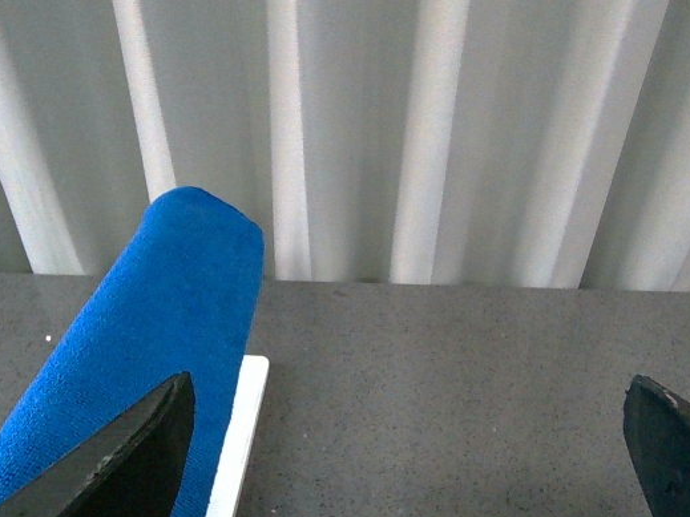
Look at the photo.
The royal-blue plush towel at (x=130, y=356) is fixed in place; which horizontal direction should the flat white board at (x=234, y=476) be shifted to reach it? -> left
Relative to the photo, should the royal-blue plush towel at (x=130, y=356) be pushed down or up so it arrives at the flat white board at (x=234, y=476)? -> down
